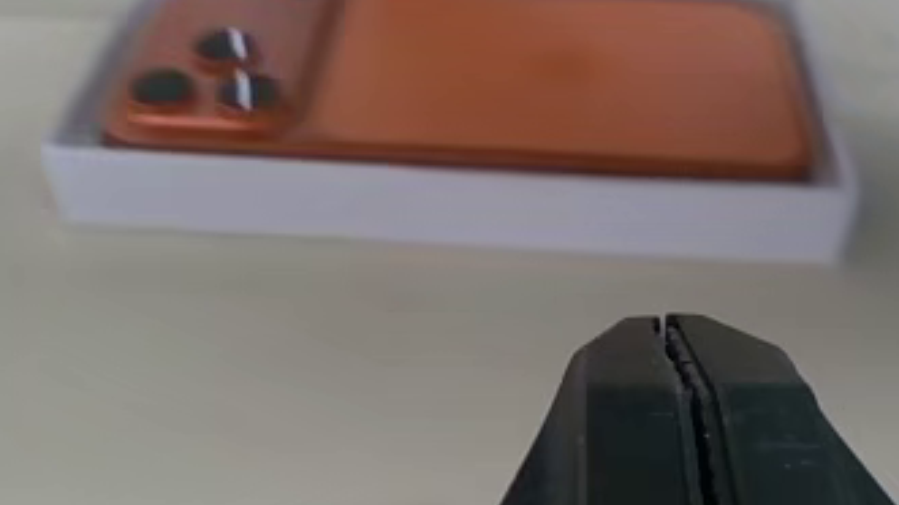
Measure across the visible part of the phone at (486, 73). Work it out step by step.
True size ≈ 16.0 cm
Edge pixels: (126, 53), (804, 91)
Size in the image = sqrt((804 - 126)^2 + (91 - 53)^2) = 679 px
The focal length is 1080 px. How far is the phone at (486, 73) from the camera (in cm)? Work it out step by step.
Depth = focal length * true size / size in the image = 1080 * 16.0 / 679 = 25.4 cm
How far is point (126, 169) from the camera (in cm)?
21.7
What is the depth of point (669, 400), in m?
0.07
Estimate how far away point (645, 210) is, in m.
0.23
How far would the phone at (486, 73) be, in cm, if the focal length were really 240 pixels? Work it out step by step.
Depth = focal length * true size / size in the image = 240 * 16.0 / 679 = 5.7 cm
